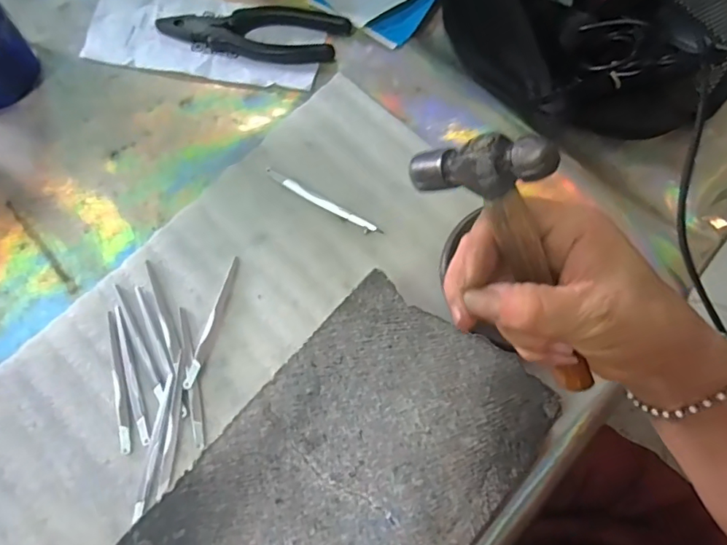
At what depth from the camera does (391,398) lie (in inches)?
12.34

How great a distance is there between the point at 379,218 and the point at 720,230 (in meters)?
0.282

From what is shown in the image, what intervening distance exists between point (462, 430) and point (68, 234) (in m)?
0.332

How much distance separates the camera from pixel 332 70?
442 mm

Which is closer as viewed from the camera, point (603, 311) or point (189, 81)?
point (603, 311)

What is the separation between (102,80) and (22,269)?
178mm

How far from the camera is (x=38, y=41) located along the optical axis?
46.0 centimetres

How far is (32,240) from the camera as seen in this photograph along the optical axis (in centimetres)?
40.1

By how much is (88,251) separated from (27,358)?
0.089 m

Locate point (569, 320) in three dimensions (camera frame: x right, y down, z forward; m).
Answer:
(0.089, 0.021, 0.221)

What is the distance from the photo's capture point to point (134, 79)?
1.454 feet

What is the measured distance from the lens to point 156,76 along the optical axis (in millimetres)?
443

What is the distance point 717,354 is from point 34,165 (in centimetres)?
49.1

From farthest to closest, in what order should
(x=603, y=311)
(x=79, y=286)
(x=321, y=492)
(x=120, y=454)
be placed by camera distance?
(x=79, y=286)
(x=120, y=454)
(x=321, y=492)
(x=603, y=311)

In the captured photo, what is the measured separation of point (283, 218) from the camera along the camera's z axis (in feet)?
1.325

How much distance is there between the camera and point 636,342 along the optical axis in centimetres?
22.4

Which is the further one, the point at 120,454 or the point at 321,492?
the point at 120,454

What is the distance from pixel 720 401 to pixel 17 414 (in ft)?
1.432

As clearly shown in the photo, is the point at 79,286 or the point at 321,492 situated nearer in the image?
the point at 321,492

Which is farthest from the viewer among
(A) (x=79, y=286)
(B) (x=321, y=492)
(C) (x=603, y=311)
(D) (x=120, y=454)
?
(A) (x=79, y=286)

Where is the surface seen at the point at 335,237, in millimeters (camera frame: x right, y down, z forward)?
(-22, -28, 399)

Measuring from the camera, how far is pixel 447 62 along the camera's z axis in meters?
0.453

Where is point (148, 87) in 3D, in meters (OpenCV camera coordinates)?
(-0.186, -0.161, 0.441)
